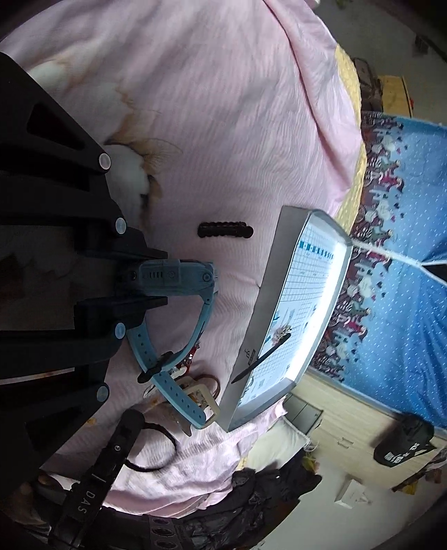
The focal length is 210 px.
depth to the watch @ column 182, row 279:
0.105 meters
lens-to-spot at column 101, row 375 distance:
0.067 meters
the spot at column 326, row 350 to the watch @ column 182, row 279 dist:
1.170 meters
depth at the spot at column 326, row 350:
1.002 meters
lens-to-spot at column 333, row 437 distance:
0.941 meters
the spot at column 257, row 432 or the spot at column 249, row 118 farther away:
the spot at column 257, row 432
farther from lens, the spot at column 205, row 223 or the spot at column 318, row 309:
the spot at column 318, row 309
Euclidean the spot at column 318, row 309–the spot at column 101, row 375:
0.427 meters
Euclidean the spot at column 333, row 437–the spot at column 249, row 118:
1.650 meters
